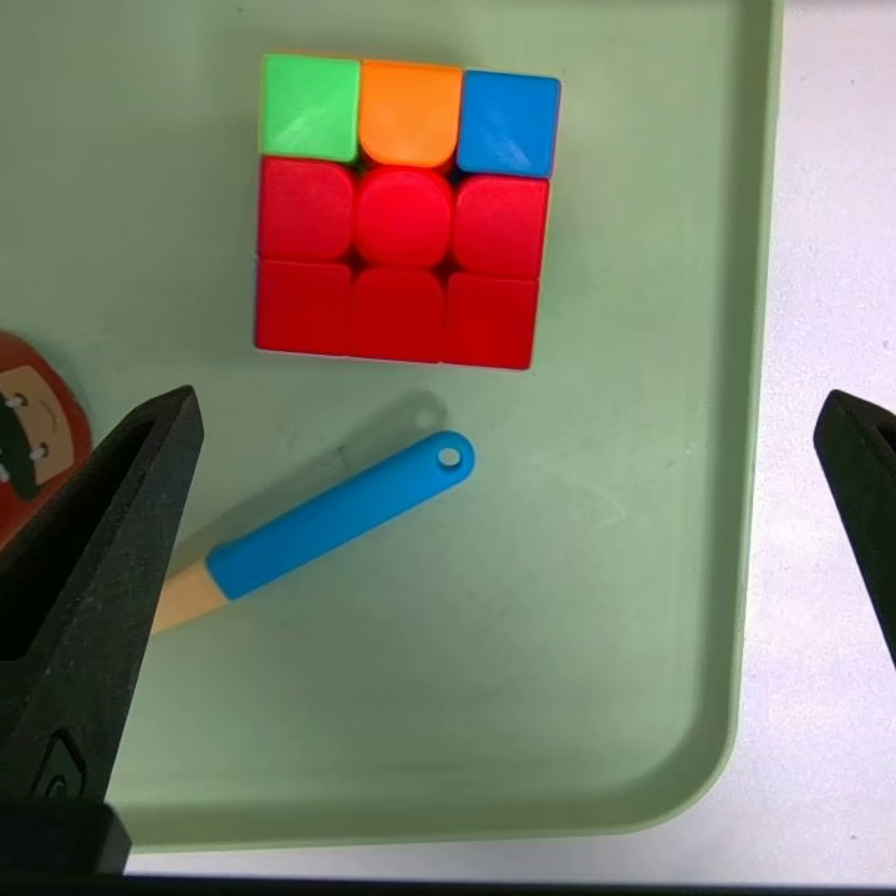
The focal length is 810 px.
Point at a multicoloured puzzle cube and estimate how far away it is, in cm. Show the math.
Location: (405, 144)
Edges: (390, 359), (413, 63)
Apparent size = sqrt((413 - 390)^2 + (359 - 63)^2) = 297 px
True size ≈ 5.4 cm
Distance = focal length * true size / apparent size = 810 * 5.4 / 297 = 14.7 cm
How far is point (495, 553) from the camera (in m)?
0.225
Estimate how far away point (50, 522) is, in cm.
8.9
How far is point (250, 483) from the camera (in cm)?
21.9
